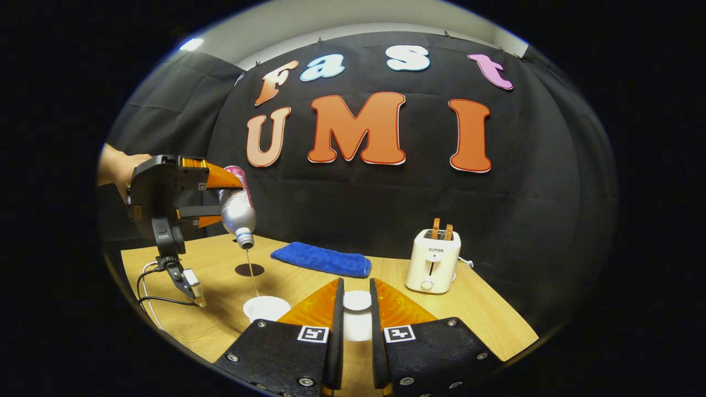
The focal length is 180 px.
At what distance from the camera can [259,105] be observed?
0.712 metres

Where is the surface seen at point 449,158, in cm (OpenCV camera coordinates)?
(29.3, -15.6, 47.3)

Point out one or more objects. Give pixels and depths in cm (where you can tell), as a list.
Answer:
- bottle (237, 212)
- wooden table (485, 309)
- white teacup lid (357, 302)
- folded blue cloth (322, 259): 56.6 cm
- cream toaster (433, 262): 35.3 cm
- open white teacup (265, 316)

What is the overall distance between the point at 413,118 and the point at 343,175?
0.330 m

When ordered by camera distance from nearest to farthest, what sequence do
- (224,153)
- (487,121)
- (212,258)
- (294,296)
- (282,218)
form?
1. (294,296)
2. (487,121)
3. (212,258)
4. (282,218)
5. (224,153)

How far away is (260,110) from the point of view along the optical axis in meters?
0.711

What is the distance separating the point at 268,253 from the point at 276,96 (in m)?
0.843

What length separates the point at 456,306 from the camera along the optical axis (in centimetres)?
28.4

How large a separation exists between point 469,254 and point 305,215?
0.651 meters

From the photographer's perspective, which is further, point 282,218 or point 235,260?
point 282,218

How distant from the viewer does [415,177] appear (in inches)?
20.93

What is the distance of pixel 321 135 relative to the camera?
0.618 meters

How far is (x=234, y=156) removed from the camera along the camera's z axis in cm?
78.5

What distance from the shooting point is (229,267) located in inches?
16.31

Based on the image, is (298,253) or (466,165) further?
(298,253)

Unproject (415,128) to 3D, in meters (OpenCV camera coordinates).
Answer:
(0.192, -0.269, 0.495)

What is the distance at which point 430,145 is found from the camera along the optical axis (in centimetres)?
48.8

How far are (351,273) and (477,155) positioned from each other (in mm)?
563
